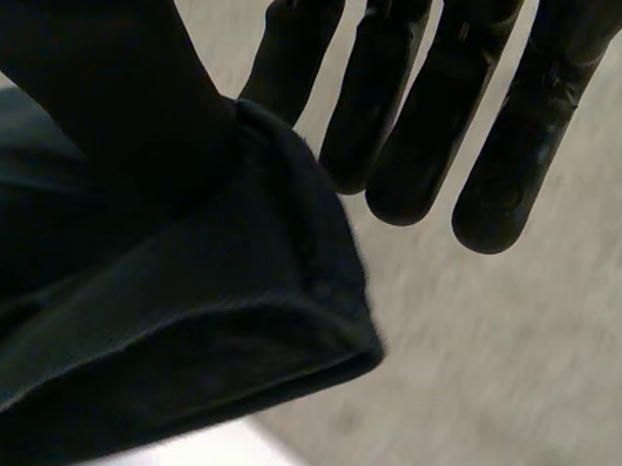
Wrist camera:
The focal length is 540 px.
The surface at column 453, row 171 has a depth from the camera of 23 inches.
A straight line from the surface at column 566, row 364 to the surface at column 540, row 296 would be 3 inches long.
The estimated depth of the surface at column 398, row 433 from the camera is 22 inches.
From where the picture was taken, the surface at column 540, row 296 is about 21 inches away.
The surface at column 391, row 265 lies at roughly 23 inches from the camera.
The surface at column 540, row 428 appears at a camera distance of 21 inches.
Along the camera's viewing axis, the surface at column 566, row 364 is 21 inches out.
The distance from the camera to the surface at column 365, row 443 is 23 inches.
